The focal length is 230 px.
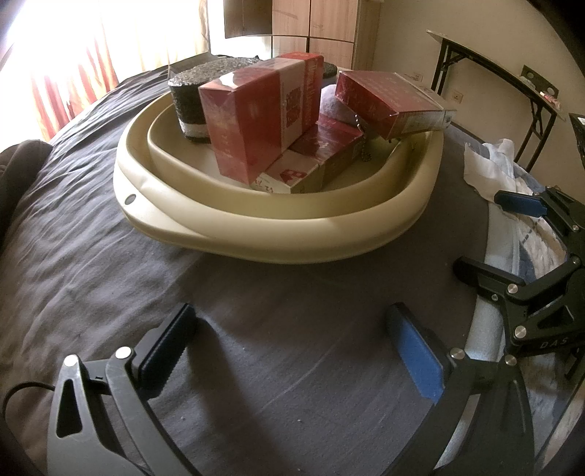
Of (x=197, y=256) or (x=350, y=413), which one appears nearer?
(x=350, y=413)

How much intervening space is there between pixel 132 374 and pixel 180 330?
36mm

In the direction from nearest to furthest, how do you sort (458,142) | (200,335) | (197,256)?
1. (200,335)
2. (197,256)
3. (458,142)

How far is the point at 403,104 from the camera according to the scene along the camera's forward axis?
0.350 feet

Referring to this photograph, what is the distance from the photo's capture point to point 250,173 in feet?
0.383

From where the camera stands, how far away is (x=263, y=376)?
0.093 metres

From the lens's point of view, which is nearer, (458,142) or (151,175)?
(151,175)

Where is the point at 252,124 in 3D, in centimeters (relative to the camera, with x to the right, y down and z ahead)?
(-1.7, -5.4, 9.7)

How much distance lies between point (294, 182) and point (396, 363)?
11.4 centimetres

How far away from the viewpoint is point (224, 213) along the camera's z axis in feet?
0.274

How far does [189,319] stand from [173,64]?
0.802 ft

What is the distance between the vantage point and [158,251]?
126mm

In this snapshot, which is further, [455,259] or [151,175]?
[455,259]

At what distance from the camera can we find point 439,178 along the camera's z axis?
0.545ft

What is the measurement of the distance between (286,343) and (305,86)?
148 mm

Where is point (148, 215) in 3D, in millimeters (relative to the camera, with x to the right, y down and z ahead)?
(-63, -9, 86)

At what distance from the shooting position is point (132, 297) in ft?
0.356

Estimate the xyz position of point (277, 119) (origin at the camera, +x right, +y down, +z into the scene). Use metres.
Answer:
(-0.006, -0.065, 0.112)

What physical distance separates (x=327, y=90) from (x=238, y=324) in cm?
18.3

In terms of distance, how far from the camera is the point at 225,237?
8.0 cm

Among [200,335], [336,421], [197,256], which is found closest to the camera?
[336,421]

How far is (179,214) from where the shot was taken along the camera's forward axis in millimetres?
85

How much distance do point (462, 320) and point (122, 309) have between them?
0.215 metres
